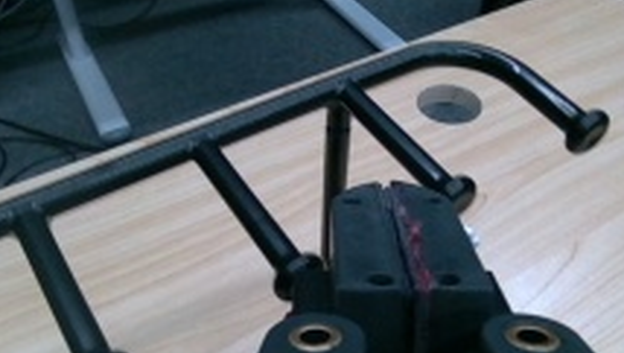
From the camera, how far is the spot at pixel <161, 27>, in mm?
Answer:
1741
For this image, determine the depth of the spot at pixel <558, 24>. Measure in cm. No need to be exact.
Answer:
56
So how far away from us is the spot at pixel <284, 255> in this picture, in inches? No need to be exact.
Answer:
5
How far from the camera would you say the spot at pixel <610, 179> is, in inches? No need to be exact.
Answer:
17
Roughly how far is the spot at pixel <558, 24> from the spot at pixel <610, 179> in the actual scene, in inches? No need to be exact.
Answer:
8
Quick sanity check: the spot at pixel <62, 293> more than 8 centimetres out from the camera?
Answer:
Yep
